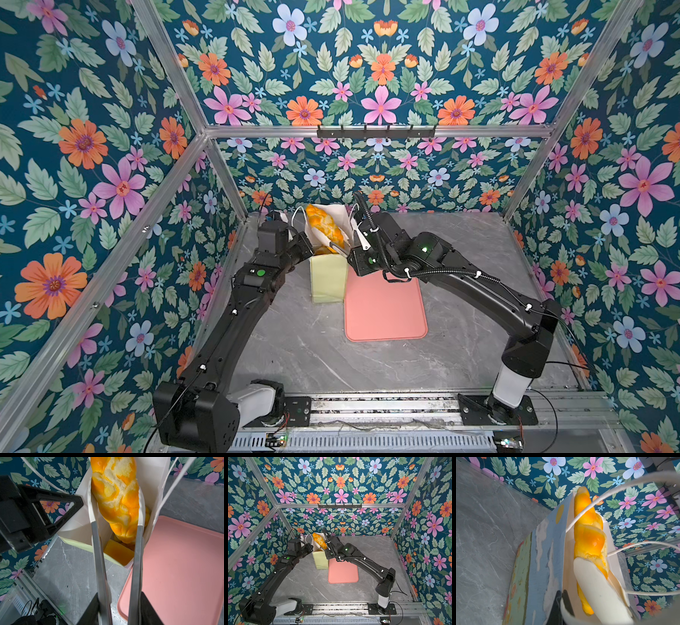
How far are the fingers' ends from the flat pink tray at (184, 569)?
Around 0.324m

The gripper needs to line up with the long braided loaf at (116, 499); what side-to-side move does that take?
Left by 0.002m

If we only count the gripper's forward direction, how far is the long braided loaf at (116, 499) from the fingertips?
Around 0.080m

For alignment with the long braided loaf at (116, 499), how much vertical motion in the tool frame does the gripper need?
Up by 0.076m

